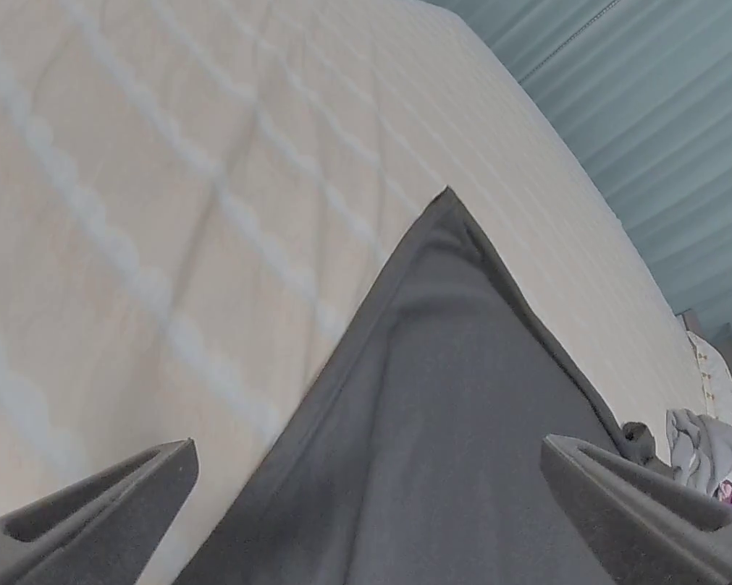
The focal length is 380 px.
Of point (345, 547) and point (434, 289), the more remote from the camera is point (434, 289).
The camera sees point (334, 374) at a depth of 209 millimetres.
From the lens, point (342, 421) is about 200 millimetres away.
